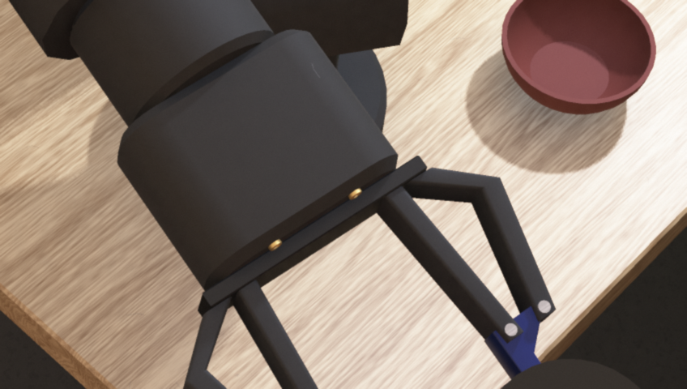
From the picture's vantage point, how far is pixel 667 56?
40.11 inches

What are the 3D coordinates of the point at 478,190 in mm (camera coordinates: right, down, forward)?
(48, -1, 618)

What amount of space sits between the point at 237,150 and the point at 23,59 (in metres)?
0.421

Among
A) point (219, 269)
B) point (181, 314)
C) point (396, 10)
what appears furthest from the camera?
point (181, 314)

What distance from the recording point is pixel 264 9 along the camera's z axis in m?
0.809

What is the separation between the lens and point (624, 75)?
99.5 centimetres

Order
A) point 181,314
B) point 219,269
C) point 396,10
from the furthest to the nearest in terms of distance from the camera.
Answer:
point 181,314
point 396,10
point 219,269

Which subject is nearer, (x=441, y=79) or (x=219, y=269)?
(x=219, y=269)

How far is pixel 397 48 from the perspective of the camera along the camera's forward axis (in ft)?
3.305

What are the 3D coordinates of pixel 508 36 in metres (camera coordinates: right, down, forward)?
(0.094, -0.090, 0.987)

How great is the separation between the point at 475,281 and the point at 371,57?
0.370 m

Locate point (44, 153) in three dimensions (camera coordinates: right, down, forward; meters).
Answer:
(-0.164, -0.022, 0.949)

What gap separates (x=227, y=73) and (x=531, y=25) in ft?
1.427

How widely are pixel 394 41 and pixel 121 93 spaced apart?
0.272 meters

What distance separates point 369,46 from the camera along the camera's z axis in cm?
85.3

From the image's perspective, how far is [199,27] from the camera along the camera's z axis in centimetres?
59.5

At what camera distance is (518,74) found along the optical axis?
962 millimetres

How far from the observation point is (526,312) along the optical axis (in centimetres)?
60.7

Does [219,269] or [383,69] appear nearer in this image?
[219,269]

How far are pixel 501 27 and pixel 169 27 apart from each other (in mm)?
455

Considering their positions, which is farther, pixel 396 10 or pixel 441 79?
pixel 441 79

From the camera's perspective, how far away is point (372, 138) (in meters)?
0.605

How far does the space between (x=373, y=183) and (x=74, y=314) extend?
330 millimetres
